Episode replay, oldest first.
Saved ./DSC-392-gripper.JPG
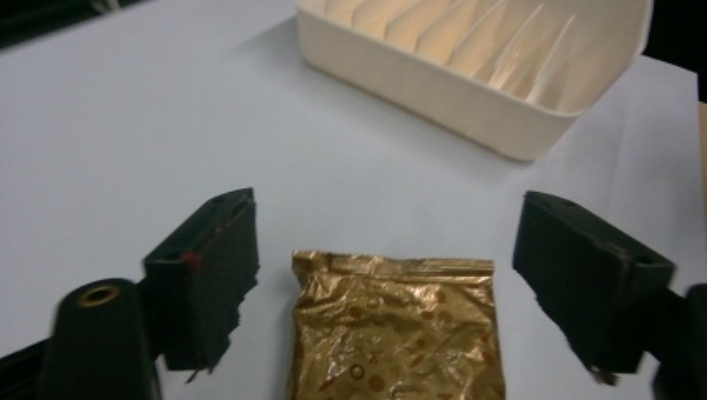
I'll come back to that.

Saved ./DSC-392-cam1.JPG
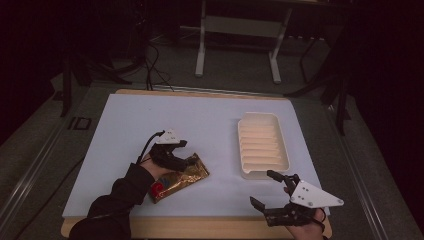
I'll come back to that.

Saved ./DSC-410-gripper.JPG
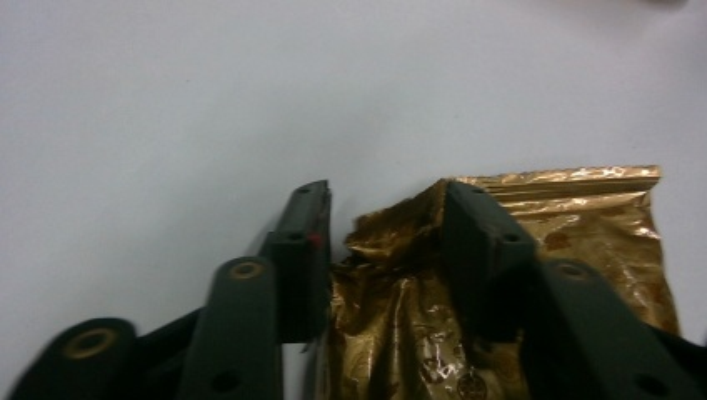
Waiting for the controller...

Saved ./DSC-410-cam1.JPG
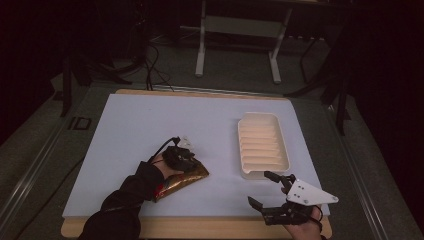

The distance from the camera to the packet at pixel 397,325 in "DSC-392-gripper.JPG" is 0.152m.
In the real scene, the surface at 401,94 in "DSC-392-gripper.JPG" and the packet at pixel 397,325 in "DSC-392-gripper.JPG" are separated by 0.178m, point to point.
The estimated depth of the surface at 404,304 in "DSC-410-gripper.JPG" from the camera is 0.080m.
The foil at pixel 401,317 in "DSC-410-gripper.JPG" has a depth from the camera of 0.079m.
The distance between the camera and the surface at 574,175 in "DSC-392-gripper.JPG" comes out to 0.260m.
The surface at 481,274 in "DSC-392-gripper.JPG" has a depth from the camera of 0.171m.
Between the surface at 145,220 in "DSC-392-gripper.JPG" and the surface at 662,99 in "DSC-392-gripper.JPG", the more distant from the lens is the surface at 662,99 in "DSC-392-gripper.JPG".
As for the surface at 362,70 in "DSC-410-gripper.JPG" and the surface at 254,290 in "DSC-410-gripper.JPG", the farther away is the surface at 362,70 in "DSC-410-gripper.JPG".
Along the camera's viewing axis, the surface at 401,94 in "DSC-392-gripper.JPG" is 0.269m out.
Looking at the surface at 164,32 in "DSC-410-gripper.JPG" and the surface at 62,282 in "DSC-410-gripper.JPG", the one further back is the surface at 164,32 in "DSC-410-gripper.JPG".
